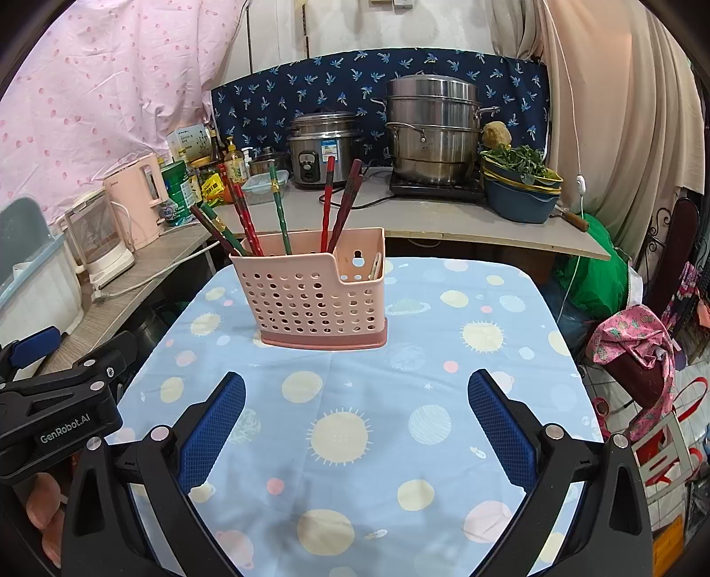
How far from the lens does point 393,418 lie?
0.283 meters

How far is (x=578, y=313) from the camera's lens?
73.3cm

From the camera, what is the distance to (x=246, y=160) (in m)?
0.980

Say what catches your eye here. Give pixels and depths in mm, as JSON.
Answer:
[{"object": "pale handle", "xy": [376, 266], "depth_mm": 348}, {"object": "holder", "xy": [315, 298], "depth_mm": 326}, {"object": "chopsticks", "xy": [281, 213], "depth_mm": 337}]

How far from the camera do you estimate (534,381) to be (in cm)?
29.3

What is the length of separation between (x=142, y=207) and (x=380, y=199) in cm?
68.3

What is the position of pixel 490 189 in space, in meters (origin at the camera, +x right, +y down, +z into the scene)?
(0.364, -0.297, 0.648)

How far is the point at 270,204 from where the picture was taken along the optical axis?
0.807 m

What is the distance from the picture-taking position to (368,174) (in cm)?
102.0

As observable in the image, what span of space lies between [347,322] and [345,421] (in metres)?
0.125

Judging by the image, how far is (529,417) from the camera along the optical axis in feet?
0.230

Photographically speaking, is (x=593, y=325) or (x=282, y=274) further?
(x=593, y=325)

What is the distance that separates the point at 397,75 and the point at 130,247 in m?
1.090

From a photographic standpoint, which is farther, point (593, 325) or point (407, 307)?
point (593, 325)

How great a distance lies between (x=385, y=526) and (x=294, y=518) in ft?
0.285

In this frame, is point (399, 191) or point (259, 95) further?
point (259, 95)

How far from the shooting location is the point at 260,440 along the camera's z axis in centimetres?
27.0

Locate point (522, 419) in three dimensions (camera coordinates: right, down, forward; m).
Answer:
(0.053, 0.039, 0.070)
